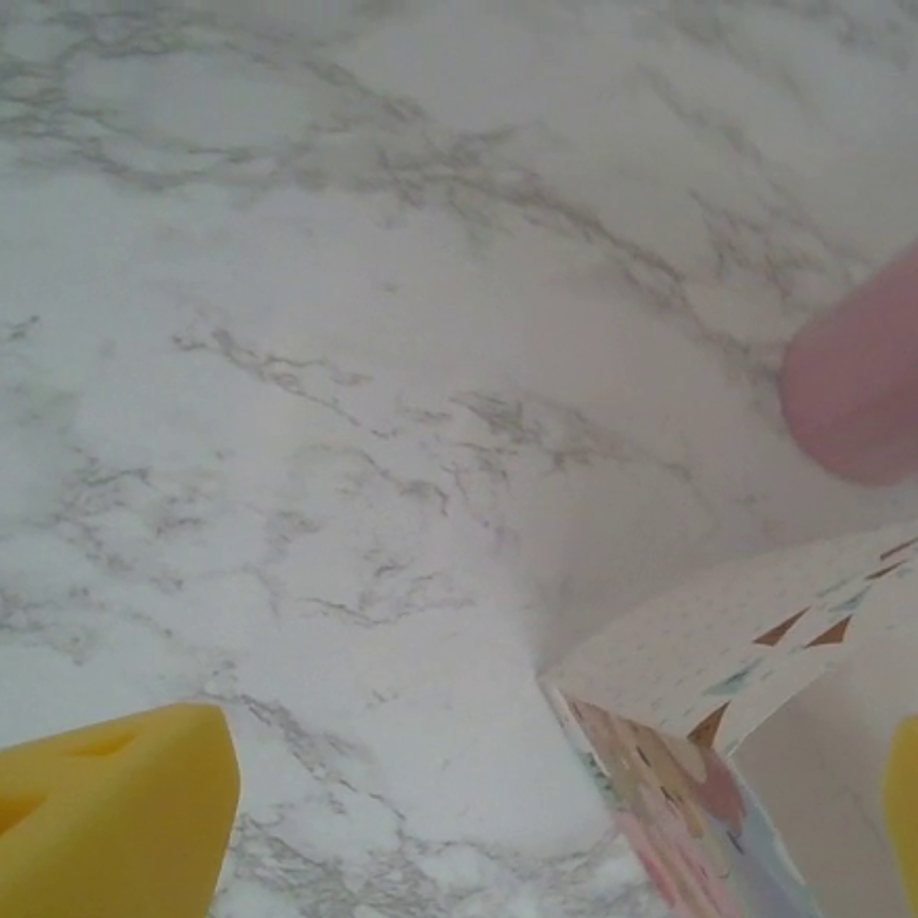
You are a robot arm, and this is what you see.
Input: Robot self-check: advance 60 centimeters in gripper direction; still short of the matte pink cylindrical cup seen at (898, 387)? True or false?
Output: false
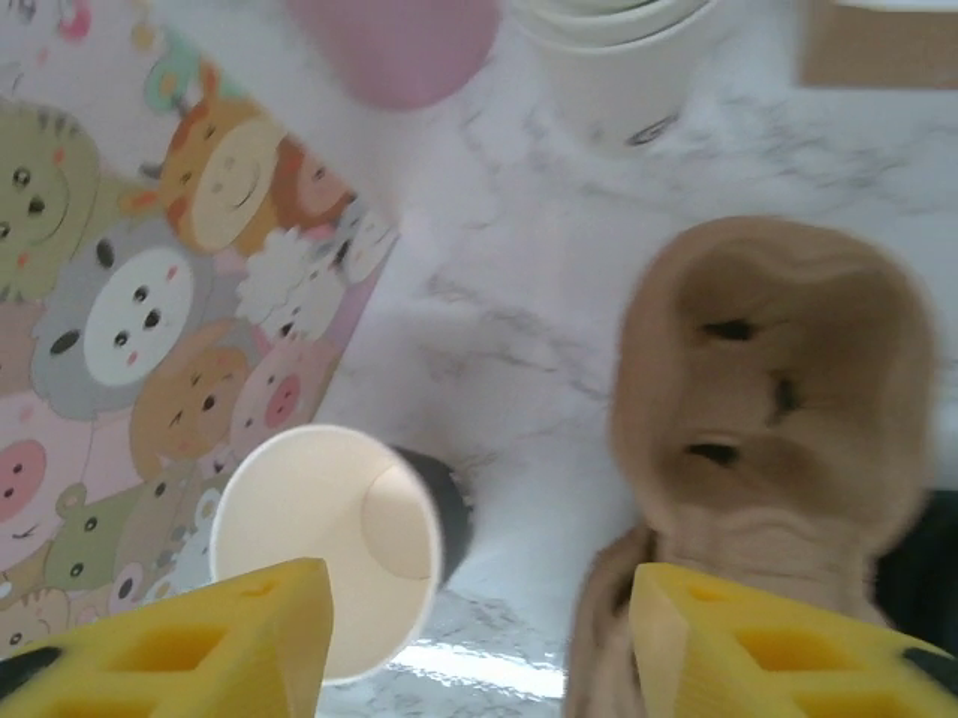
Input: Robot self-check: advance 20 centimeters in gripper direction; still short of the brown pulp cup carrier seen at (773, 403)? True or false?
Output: false
